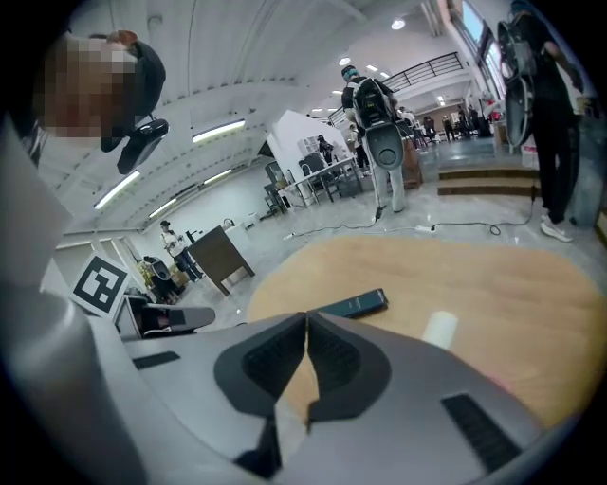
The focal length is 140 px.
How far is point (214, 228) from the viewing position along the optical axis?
4.657 feet

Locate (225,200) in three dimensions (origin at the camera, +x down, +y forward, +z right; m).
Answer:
(-1.538, 4.653, -2.972)

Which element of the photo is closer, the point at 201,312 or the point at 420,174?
the point at 201,312

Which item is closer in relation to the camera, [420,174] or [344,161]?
[420,174]

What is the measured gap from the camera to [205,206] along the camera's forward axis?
440.1 centimetres

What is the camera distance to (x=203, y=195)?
4.33 meters

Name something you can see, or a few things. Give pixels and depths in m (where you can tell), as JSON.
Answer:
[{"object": "dark flat bar", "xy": [356, 304], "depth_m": 0.266}, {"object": "pale roll", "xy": [438, 329]}]

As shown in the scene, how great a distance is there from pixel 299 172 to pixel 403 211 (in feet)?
11.11

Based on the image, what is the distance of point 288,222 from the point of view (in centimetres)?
341.2

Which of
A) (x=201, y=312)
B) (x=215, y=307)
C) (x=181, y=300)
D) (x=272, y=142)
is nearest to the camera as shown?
(x=201, y=312)

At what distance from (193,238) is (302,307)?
1928mm

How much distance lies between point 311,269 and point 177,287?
4.05 meters

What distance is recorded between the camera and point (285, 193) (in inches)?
162.53

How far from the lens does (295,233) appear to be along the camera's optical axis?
2.41m

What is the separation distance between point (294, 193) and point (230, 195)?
2.48m

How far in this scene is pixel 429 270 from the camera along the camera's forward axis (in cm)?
26.1

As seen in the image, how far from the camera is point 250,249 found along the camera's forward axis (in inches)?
112.32

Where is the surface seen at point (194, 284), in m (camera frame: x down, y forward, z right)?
(0.946, 2.678, -2.539)
